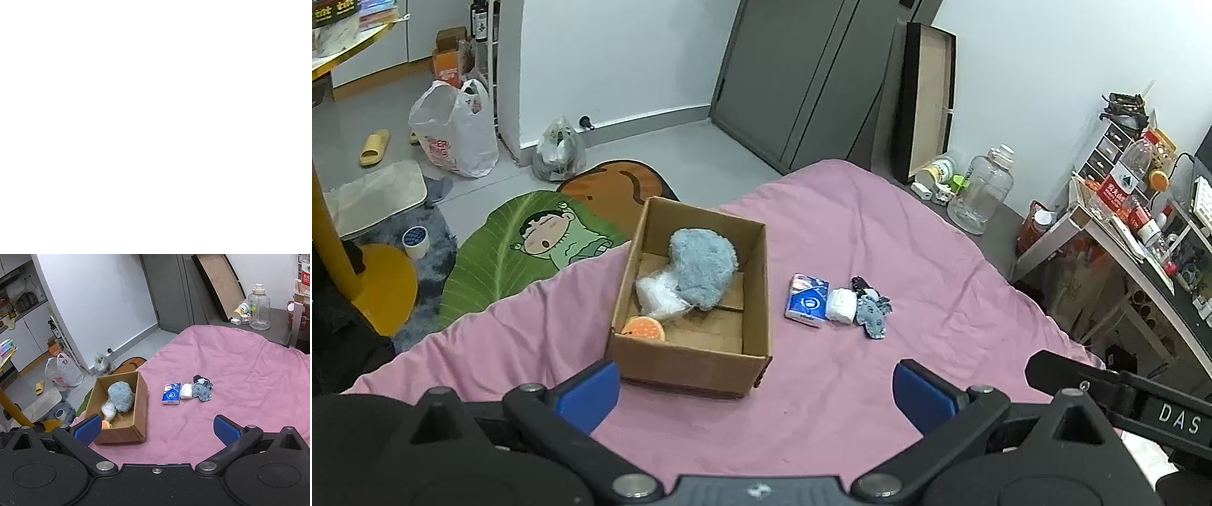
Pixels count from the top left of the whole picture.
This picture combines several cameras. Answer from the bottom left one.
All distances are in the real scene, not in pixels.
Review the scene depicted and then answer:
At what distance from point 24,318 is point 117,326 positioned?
58.37 inches

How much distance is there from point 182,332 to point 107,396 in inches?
18.30

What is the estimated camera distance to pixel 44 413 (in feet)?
4.380

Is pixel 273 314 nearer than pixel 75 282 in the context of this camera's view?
Yes

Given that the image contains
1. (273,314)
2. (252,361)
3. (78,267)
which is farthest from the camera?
(78,267)

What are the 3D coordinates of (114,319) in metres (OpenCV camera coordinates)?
(-0.375, -0.561, 1.542)

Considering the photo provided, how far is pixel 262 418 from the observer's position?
1.292 feet

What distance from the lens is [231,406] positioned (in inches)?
18.00

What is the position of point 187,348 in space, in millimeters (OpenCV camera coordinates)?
(134, -129, 703)

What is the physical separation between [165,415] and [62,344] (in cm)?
181.0

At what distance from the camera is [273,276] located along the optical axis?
2.446ft

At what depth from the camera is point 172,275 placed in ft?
4.388

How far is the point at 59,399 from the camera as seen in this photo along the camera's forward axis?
1.416 metres

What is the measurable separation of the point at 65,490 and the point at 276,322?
1042 mm

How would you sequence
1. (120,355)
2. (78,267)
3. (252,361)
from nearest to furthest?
(252,361)
(78,267)
(120,355)

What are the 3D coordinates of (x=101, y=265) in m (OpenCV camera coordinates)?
(-0.462, -0.970, 1.212)

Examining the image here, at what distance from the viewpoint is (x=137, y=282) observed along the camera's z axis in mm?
1525

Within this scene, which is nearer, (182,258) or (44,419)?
(182,258)

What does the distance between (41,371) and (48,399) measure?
29.67 inches

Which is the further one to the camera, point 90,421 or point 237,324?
point 237,324

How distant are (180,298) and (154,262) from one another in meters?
0.434

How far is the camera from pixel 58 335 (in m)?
1.507

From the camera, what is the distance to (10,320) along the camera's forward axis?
1684 mm
